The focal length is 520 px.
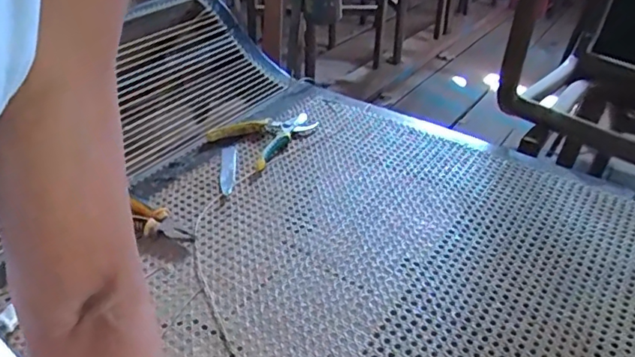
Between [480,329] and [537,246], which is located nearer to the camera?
[480,329]

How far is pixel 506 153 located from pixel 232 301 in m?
0.57

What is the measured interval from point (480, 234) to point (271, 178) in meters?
0.33

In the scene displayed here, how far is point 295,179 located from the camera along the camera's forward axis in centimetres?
84.2

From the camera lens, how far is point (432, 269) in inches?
26.92

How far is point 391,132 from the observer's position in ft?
3.16

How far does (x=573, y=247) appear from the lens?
71.2cm

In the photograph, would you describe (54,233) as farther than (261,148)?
No

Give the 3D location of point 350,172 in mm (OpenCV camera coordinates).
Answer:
(54, -9, 864)

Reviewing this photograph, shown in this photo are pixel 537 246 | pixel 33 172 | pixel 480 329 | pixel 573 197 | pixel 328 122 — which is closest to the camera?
pixel 33 172

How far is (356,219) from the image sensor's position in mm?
765

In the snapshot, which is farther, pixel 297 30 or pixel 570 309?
pixel 297 30

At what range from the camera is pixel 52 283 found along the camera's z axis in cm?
30.4

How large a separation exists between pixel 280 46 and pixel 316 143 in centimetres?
174.7

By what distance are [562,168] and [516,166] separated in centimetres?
7.3

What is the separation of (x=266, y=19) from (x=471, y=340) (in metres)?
2.27

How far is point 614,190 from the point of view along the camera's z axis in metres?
0.81

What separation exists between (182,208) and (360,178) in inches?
11.14

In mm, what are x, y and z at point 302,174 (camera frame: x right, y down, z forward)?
(-24, -7, 855)

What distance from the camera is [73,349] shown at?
0.33m

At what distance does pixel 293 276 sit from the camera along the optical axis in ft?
2.15

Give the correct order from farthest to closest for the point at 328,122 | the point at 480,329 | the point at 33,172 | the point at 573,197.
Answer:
the point at 328,122 > the point at 573,197 > the point at 480,329 > the point at 33,172

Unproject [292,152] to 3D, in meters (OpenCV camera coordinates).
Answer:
(-0.043, -0.044, 0.896)
